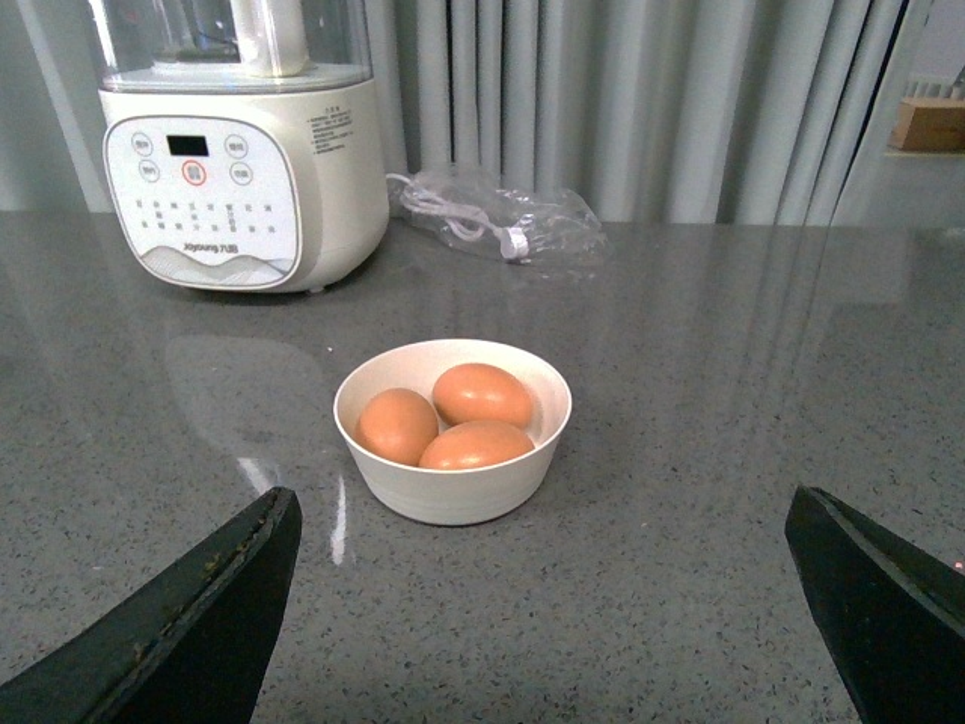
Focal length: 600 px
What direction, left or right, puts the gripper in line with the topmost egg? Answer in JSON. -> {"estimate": "left"}
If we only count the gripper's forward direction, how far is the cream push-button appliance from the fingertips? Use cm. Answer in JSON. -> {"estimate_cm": 37.4}
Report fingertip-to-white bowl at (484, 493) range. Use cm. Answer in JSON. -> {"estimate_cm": 17.3}
